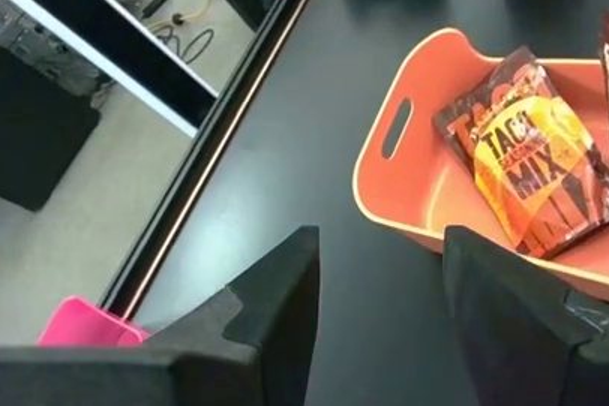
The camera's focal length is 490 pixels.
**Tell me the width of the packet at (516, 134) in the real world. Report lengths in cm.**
7.4 centimeters

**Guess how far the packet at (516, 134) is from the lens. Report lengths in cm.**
30.7 centimeters

